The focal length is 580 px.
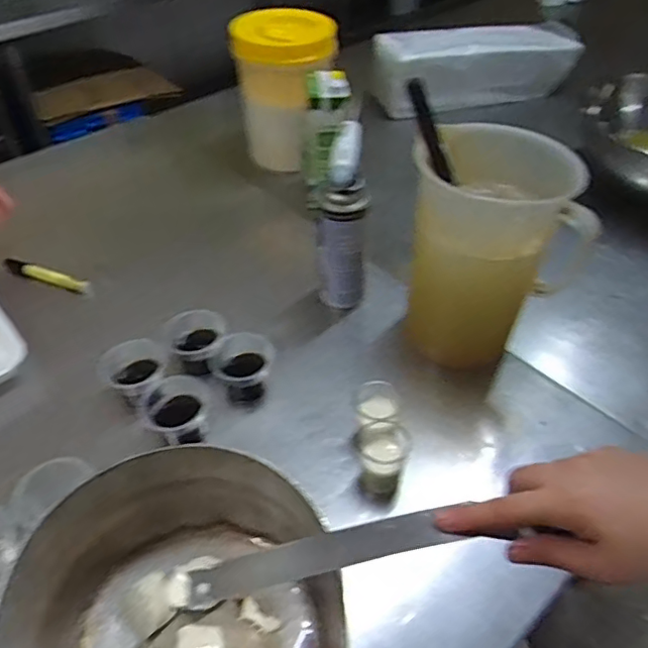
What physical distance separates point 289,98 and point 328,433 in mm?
539

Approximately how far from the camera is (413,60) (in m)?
1.077

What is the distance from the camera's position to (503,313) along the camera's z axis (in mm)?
686

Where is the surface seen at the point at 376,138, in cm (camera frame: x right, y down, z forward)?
(11.7, -40.8, 127.0)

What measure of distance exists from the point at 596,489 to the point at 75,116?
2.159m

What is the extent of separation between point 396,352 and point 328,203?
0.200 meters

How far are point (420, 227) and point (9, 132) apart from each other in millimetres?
1798

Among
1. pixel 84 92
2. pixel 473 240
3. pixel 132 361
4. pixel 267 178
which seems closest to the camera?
pixel 473 240

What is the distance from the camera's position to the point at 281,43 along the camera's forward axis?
34.22 inches

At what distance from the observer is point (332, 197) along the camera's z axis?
697mm

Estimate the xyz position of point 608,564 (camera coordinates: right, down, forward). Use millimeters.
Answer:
(167, 141, 338)

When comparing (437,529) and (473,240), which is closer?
(437,529)

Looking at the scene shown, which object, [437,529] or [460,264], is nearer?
[437,529]

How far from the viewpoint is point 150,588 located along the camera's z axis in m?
0.515

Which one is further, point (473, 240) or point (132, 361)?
point (132, 361)

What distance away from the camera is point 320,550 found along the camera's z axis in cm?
39.4

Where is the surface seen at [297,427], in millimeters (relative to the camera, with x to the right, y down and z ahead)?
(-31, 119, 665)

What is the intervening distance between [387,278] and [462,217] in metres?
0.288

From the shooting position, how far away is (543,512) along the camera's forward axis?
34.9cm

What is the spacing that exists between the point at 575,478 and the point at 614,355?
0.504 metres

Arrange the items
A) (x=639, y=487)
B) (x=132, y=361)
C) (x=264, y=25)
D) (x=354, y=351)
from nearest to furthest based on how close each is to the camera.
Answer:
(x=639, y=487) < (x=132, y=361) < (x=354, y=351) < (x=264, y=25)

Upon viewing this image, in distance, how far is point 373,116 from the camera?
4.231 feet

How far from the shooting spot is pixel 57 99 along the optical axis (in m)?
1.991
